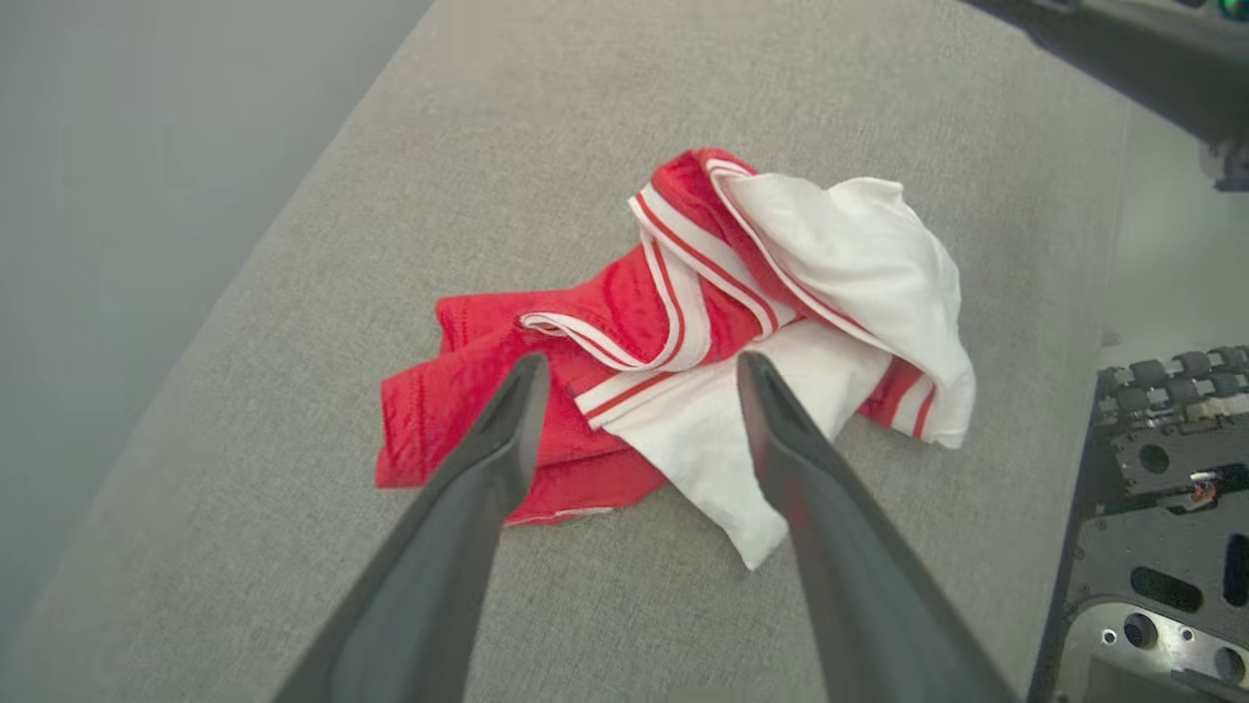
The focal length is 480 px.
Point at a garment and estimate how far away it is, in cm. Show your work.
Pixel: (684, 292)
Edge pixels: (436, 304), (972, 403)
Size in the image = √((972 - 436)² + (403 - 304)²) = 545 px
True size ≈ 24.7 cm
Depth = focal length · true size / size in the image = 480 · 24.7 / 545 = 21.8 cm
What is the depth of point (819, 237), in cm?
17.6
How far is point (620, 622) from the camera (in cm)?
20.4
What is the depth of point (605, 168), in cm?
28.2
